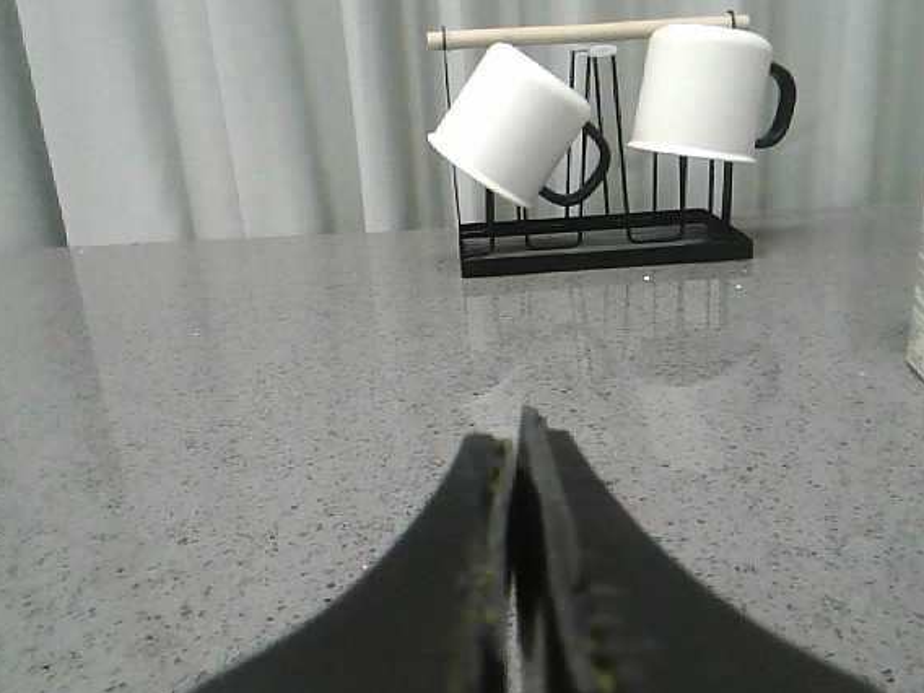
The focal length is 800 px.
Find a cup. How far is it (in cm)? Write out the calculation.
Location: (705, 72)
Edge pixels: (707, 157), (724, 28)
Apparent span = sqrt((724 - 707)^2 + (157 - 28)^2) = 130 px
Actual span ≈ 8.6 cm
Distance from the camera = focal length * actual span / apparent span = 800 * 8.6 / 130 = 52.9 cm
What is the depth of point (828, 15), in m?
0.740
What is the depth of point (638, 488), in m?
0.318
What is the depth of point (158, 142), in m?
0.762
